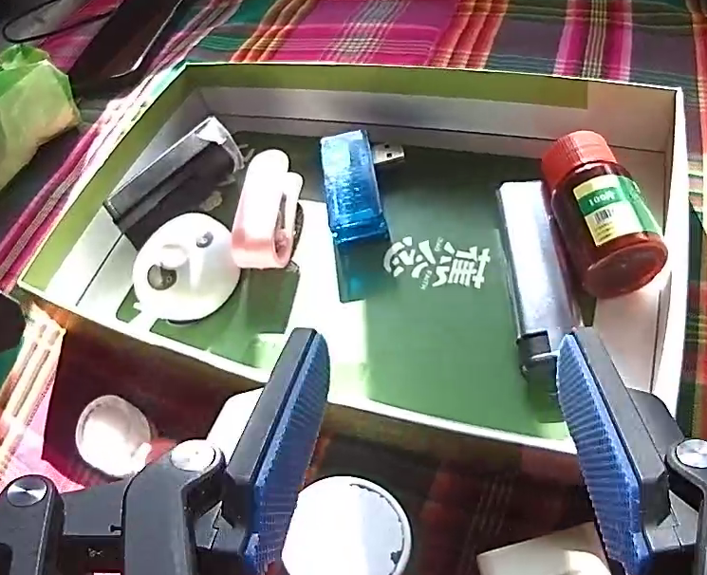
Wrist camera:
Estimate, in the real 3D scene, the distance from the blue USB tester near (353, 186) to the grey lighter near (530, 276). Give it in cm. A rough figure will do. 8 cm
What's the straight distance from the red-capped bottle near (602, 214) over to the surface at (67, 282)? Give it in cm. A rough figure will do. 22 cm
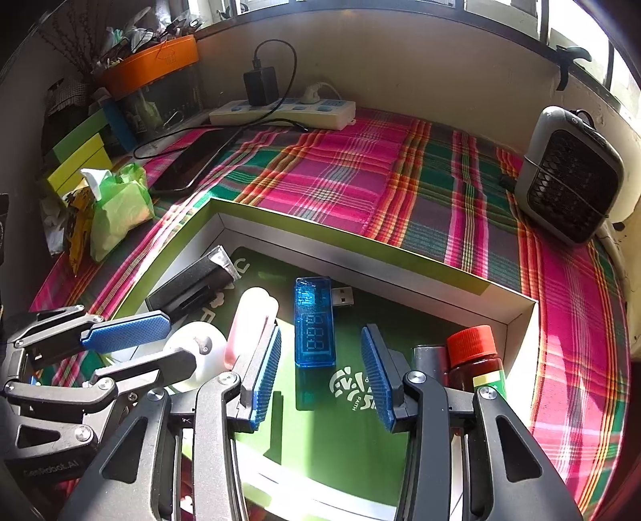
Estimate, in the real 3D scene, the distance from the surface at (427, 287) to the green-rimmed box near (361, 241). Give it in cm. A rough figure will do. 5 cm
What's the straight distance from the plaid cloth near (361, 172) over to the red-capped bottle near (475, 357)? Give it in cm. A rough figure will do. 20 cm
